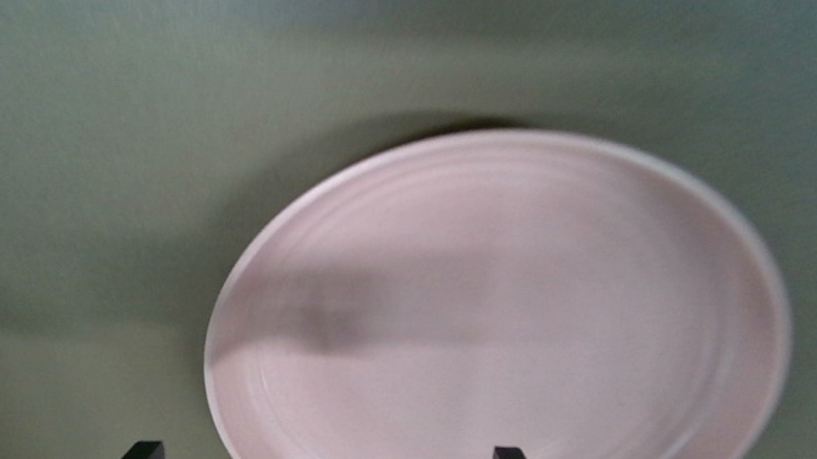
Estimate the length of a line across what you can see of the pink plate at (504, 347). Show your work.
Actual size ≈ 19.6 cm
Opposite edges: (212, 412), (780, 281)
Apparent size = √((780 − 212)² + (412 − 281)²) = 583 px
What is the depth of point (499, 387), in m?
0.221
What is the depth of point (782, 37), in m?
0.157
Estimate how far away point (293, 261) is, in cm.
19.2
